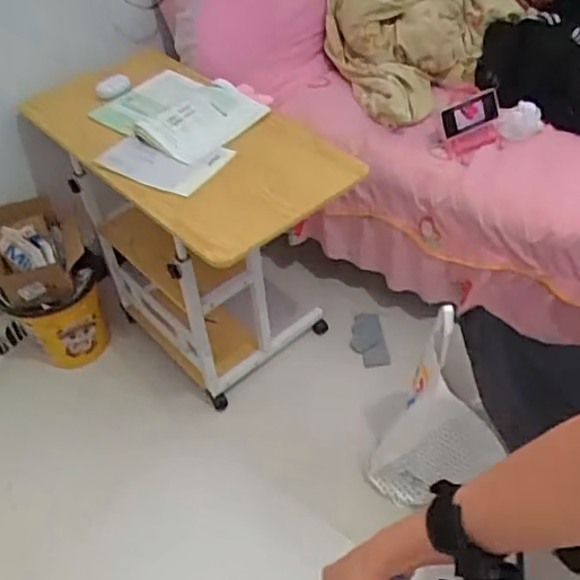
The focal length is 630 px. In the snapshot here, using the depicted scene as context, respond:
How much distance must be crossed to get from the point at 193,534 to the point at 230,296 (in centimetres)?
57.7

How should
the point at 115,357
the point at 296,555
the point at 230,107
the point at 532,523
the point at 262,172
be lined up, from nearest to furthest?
the point at 532,523, the point at 262,172, the point at 230,107, the point at 296,555, the point at 115,357

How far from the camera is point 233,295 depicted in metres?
1.554

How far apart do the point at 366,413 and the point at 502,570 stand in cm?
124.2

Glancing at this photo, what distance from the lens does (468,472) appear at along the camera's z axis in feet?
4.169

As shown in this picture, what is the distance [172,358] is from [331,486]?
538mm

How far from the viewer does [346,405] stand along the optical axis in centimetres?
170.2

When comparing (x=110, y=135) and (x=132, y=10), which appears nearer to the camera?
(x=110, y=135)

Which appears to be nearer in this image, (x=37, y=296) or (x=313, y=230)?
(x=37, y=296)

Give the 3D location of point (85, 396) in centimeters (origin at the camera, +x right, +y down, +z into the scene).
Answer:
(-54.5, 28.3, 169.4)

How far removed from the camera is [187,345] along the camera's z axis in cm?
163.0

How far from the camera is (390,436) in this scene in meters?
1.382

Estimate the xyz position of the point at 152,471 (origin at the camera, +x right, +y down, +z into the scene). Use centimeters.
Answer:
(-34.2, 45.2, 159.2)

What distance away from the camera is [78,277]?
63.47 inches

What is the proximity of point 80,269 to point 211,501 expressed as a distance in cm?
66.5

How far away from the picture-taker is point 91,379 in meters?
1.725

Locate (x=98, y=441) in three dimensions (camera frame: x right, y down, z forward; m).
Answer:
(-0.487, 0.386, 1.624)

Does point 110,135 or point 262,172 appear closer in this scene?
point 262,172

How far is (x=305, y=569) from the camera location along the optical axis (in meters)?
1.520

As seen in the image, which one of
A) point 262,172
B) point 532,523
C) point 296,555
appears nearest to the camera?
point 532,523

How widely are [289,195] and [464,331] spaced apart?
426 millimetres

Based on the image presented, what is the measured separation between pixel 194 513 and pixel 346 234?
2.691 ft

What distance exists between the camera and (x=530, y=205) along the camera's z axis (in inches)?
56.94
